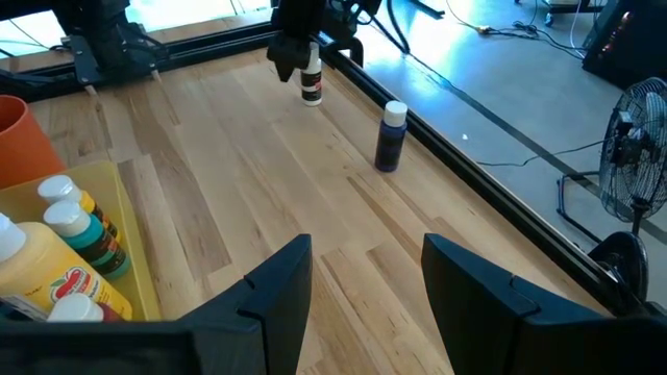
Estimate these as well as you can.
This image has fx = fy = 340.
### For this image, determine the depth of the white cap at (66, 217). No need to be exact. Reply in plain English.
The depth of the white cap at (66, 217) is 286 mm.

### Figure out whether the white cap at (66, 217) lies left or right of the hand. Reply in plain English.
In the photo, the white cap at (66, 217) is found to the left of the gripper.

### From the wrist camera view, how far is the dark purple bottle from the fingertips? No need to be exact. Reply in plain English.
From the fingertips, the distance to the dark purple bottle comes to 330 mm.

